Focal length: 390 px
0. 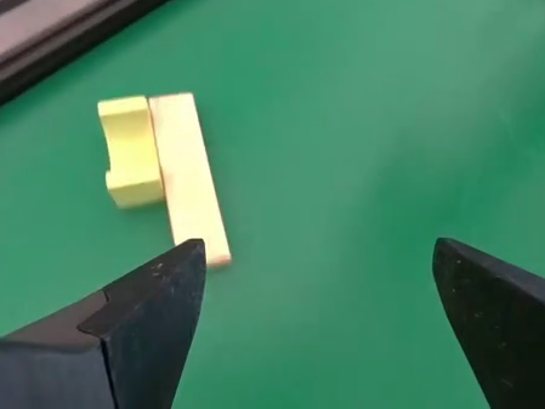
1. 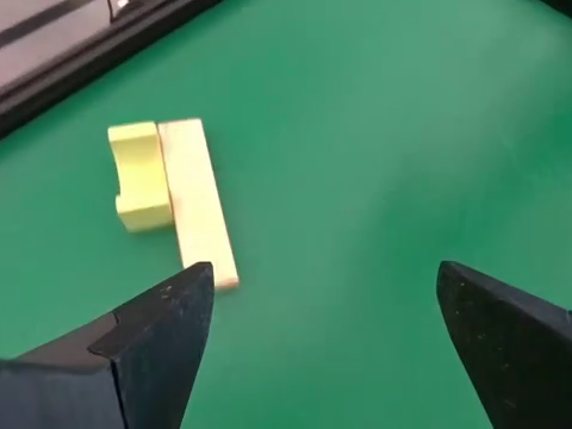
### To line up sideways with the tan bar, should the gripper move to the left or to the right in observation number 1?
left

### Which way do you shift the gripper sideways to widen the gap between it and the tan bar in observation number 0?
right

